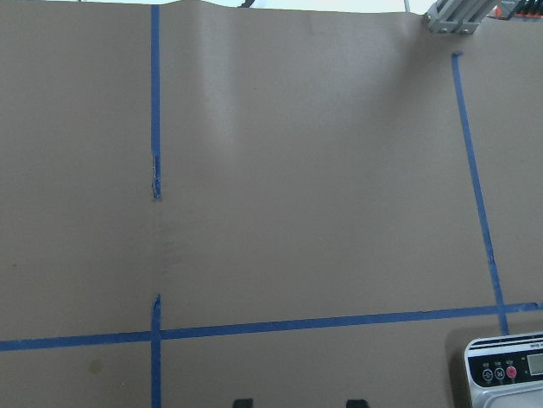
In the real scene, pixel x=475, y=176 and pixel x=1, y=130 are separated by 572 mm, point to point.
The depth at pixel x=143, y=65 is 492 mm.
Pixel x=475, y=176 lies at roughly 517 mm from the camera.
